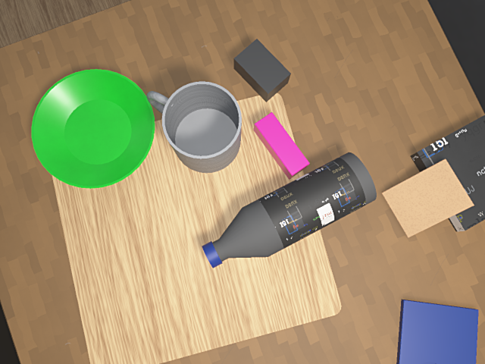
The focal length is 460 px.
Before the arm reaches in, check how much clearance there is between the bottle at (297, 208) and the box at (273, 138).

approximately 0.6 cm

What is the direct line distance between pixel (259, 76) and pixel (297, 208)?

approximately 18.1 cm

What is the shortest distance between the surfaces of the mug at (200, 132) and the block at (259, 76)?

approximately 4.9 cm

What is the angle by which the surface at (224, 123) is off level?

approximately 0 deg

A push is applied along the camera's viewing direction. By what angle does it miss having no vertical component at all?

approximately 81 deg

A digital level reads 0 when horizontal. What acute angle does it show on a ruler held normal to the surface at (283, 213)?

approximately 84 deg

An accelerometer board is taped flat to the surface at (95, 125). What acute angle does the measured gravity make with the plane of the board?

approximately 90 deg

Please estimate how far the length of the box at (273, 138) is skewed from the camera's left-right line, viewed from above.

approximately 55 deg

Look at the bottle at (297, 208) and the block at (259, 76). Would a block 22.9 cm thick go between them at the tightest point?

no

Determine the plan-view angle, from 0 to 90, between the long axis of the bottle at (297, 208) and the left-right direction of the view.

approximately 28 deg

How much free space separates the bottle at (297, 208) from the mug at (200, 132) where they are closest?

approximately 5.9 cm

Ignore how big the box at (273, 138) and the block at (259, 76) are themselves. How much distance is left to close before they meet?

approximately 2.4 cm

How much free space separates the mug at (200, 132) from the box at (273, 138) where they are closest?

approximately 1.8 cm

